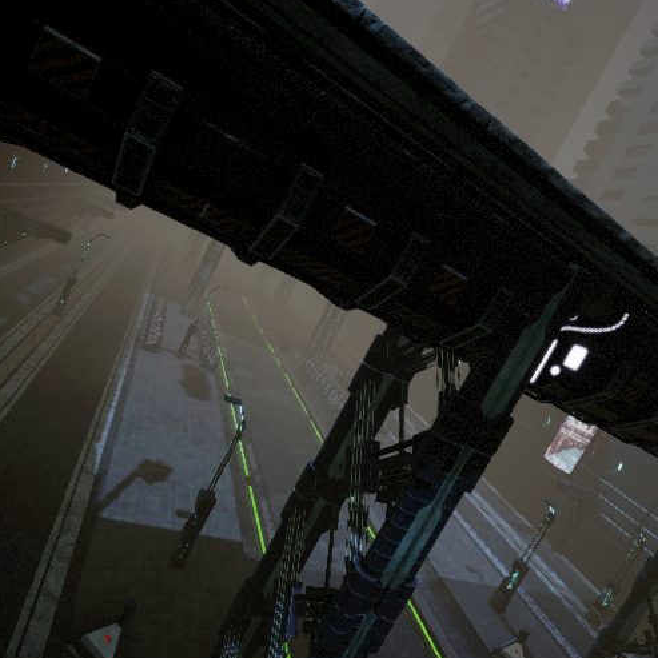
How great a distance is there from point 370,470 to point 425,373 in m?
43.4

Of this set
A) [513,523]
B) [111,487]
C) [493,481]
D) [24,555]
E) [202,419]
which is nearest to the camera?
[24,555]

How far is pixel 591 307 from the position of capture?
840cm

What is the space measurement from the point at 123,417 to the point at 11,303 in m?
11.5

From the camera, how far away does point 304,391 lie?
126 feet

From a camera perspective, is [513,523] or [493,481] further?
[493,481]

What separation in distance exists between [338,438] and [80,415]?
14334 millimetres

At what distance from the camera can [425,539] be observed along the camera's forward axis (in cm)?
651

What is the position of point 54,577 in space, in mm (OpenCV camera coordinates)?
(-7104, 6406, 11459)

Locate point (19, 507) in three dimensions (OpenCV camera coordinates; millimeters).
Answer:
(-9003, 5183, 12842)

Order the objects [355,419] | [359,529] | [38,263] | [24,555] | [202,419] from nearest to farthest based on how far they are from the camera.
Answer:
[359,529], [355,419], [24,555], [202,419], [38,263]

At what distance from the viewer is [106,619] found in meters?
11.1

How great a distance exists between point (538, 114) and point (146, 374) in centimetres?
7900

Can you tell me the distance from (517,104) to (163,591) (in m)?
81.2

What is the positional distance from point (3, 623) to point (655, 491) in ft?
106

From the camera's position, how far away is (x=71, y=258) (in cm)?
3863

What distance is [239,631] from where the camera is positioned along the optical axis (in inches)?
364

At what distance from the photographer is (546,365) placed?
6.40 metres

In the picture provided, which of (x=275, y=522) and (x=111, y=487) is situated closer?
(x=111, y=487)

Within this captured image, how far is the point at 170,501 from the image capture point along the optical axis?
52.8ft

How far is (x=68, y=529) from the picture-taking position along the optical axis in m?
13.0

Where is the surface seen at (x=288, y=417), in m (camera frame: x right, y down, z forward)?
(-2.91, 6.46, 31.96)

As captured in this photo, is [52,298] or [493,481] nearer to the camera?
[52,298]
